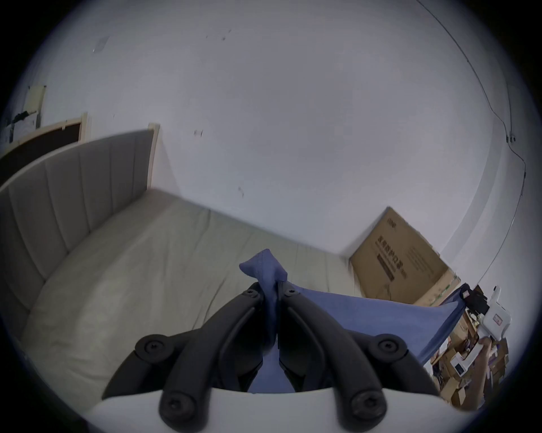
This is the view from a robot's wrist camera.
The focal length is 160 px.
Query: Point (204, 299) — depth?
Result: Somewhere near 46.8 centimeters.
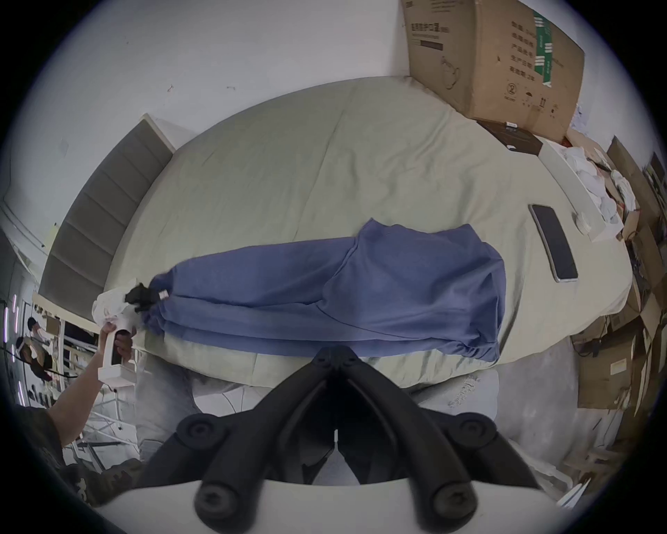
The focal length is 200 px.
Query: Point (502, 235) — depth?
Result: Somewhere near 23.5 centimeters.
